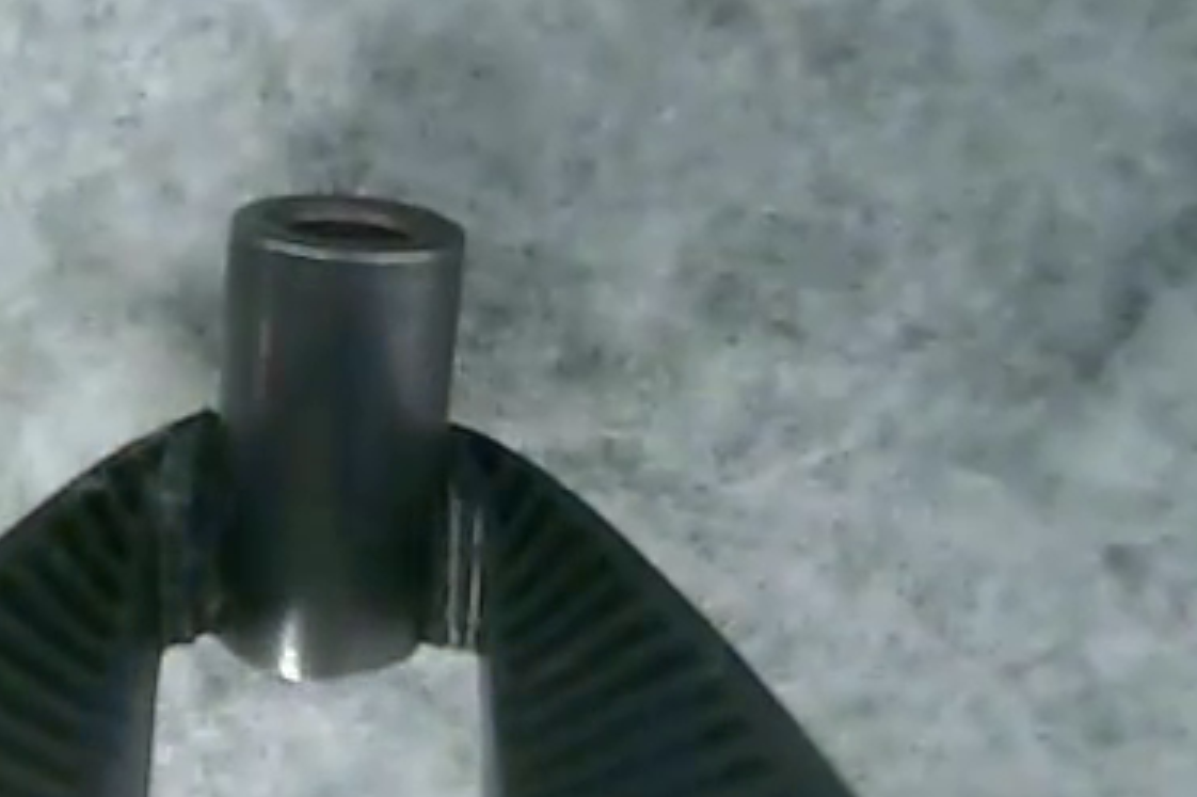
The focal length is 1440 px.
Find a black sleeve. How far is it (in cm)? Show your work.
Location: (340, 312)
Endpoints: (326, 678), (343, 195)
Size in the image = √((343 − 326)² + (678 − 195)²) = 483 px
Real size ≈ 3.9 cm
Distance = focal length × real size / size in the image = 1440 × 3.9 / 483 = 11.6 cm
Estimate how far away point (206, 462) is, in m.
0.119
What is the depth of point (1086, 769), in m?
0.149
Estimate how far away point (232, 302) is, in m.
0.112
